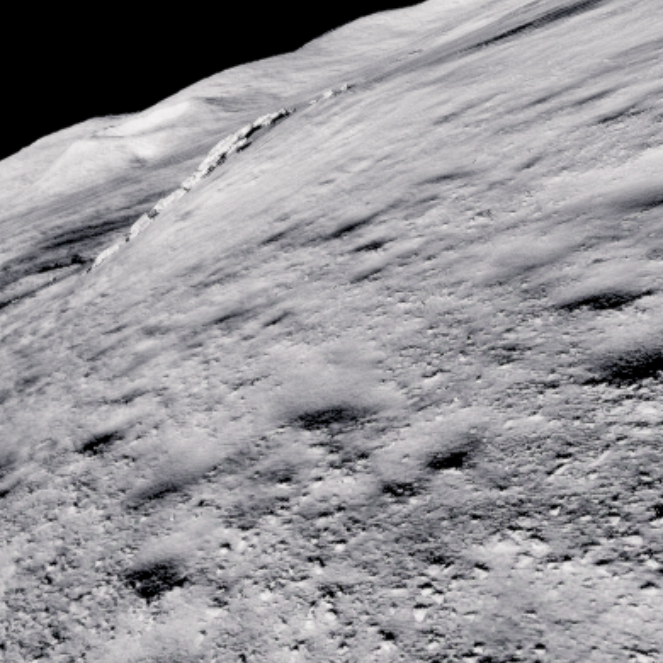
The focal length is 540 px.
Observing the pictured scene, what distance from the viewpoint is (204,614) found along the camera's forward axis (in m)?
3.23

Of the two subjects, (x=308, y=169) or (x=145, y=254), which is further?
(x=145, y=254)

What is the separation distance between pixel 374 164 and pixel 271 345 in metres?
6.43

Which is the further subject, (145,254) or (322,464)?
(145,254)

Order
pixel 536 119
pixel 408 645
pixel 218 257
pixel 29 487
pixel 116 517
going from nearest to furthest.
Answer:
pixel 408 645, pixel 116 517, pixel 29 487, pixel 536 119, pixel 218 257

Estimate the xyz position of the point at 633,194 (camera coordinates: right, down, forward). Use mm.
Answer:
(3127, -1387, 6311)

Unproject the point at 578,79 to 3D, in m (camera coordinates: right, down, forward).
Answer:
(4.11, -4.18, 10.34)

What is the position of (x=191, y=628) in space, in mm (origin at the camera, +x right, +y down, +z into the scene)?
(-889, 1877, 3167)

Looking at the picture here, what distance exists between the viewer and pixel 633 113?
812 cm

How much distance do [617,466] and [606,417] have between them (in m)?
0.45

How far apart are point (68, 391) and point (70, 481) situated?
11.9 feet

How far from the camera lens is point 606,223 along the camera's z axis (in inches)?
234

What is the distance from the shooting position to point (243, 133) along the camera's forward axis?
82.9ft

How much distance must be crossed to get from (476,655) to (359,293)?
4989 mm

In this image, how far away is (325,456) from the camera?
4.24 m

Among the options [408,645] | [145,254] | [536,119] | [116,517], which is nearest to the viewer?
[408,645]

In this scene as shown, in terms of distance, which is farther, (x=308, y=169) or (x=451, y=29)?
(x=451, y=29)

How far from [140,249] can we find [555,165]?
13.6 metres

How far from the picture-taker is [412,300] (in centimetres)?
616

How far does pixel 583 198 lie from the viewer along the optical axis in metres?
6.76

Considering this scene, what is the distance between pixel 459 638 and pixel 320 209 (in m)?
9.49

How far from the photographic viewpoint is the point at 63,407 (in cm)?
844

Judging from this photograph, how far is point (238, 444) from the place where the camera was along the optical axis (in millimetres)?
4983
